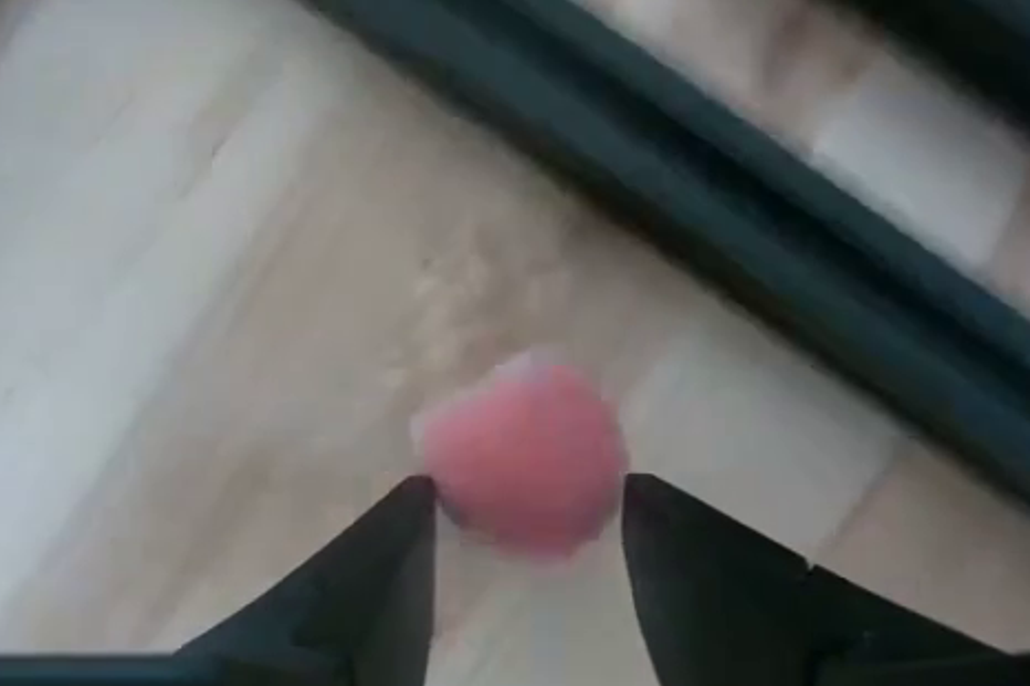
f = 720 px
With the gripper opened to 0.8 inches, will the pink ball at pixel (x=520, y=439) fit between the fingers?
A: Yes B: No
Answer: B
